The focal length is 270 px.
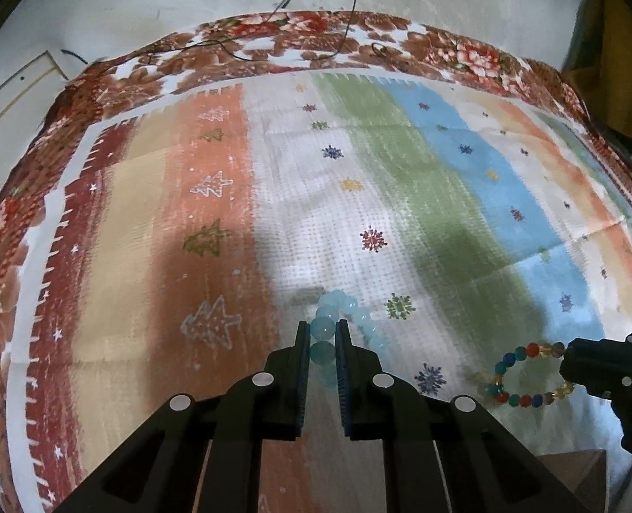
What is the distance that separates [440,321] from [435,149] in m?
0.223

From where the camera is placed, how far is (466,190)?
0.254 metres

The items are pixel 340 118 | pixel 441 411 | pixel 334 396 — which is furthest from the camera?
pixel 340 118

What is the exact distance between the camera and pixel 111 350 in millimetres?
149

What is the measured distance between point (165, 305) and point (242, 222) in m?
0.091

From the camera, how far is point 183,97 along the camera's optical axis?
1.165 ft

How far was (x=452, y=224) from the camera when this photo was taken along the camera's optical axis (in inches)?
8.91

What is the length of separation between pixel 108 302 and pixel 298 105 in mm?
326

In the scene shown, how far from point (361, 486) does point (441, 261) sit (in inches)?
7.02

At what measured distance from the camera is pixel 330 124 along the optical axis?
0.301 metres

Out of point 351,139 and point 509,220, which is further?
point 351,139

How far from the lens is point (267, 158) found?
0.850 ft

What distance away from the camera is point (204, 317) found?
0.170 metres

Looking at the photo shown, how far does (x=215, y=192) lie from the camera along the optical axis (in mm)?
231

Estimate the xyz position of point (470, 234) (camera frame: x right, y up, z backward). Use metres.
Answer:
(0.146, 0.022, -0.221)

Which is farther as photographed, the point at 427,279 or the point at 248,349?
the point at 427,279

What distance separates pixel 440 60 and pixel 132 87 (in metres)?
0.781

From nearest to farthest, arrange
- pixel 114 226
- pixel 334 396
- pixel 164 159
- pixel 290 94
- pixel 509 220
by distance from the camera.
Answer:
1. pixel 334 396
2. pixel 114 226
3. pixel 509 220
4. pixel 164 159
5. pixel 290 94

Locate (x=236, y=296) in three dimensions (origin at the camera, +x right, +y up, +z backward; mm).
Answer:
(-55, -28, -179)

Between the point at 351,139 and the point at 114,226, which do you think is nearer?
the point at 114,226

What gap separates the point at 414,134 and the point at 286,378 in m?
0.332

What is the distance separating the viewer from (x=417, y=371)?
0.509 feet

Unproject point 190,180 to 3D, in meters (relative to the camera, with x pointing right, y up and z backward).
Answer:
(-0.127, 0.078, -0.241)
